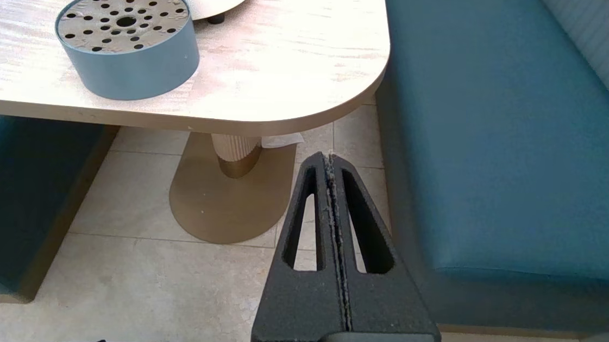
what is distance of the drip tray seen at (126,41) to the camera 30.0 cm
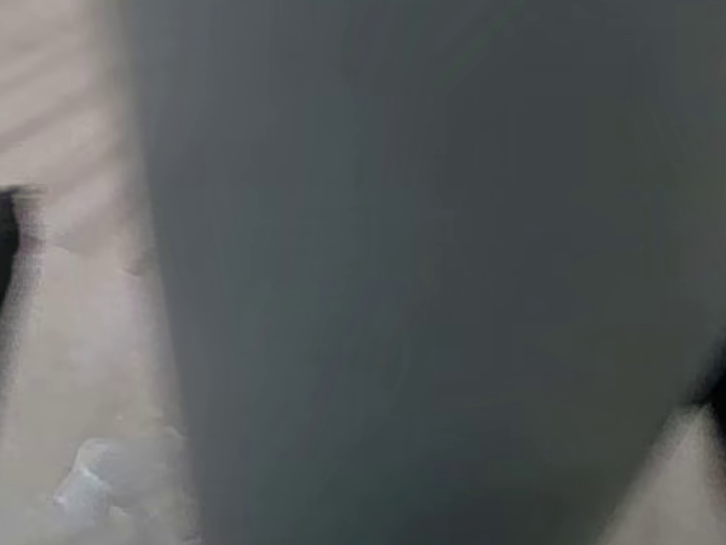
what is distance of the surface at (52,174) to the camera 22.9 cm
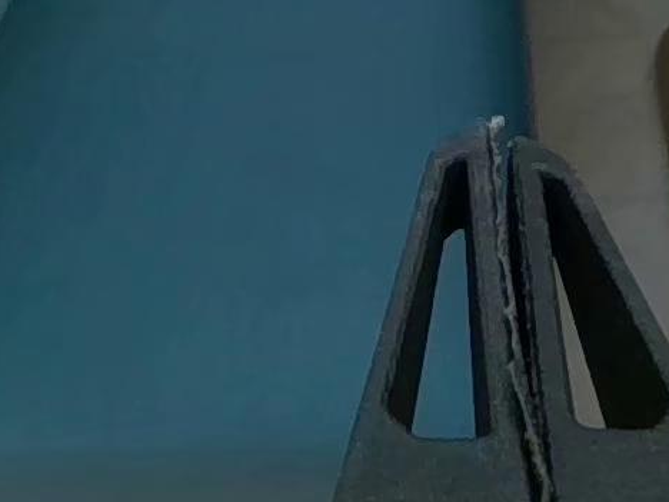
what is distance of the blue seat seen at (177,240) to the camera 71.0 cm
